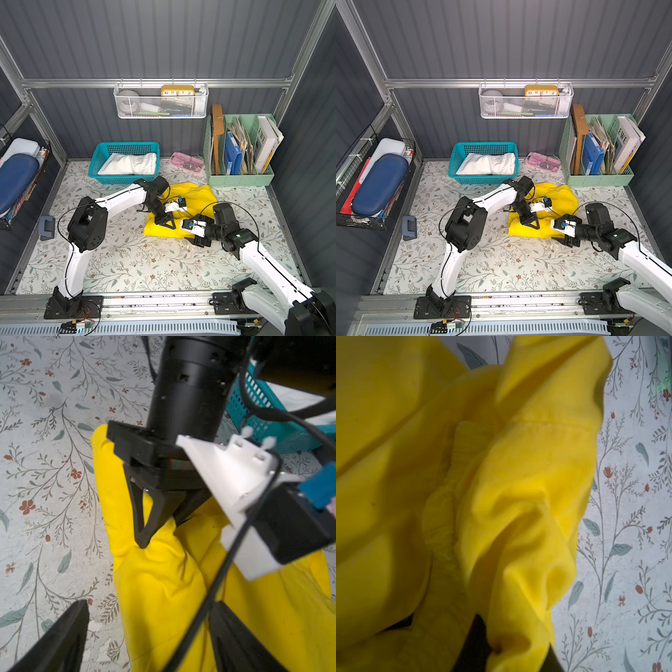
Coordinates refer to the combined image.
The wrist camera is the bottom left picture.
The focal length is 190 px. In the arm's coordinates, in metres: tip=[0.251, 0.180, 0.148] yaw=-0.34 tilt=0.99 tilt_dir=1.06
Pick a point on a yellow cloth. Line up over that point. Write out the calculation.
Yellow cloth: pixel (166, 585)
Going straight down, the gripper lands at: (129, 612)
Error right in the image ≈ 0.025 m
Error up in the image ≈ 0.017 m
Image right, in the arm's axes = (cos(yaw), sin(yaw)) = (cos(-0.34), sin(-0.34)) = (0.943, -0.333)
Image up, in the arm's axes = (-sin(yaw), cos(yaw)) = (0.333, 0.943)
Move = error right × image right + error up × image up = 0.025 × (0.943, -0.333) + 0.017 × (0.333, 0.943) = (0.029, 0.008) m
Target = tip + move = (0.251, 0.180) + (0.029, 0.008) = (0.280, 0.188) m
Distance to move = √(0.029² + 0.008²) = 0.030 m
Lined up before moving (within 0.02 m)? 0.030 ≥ 0.02, so no
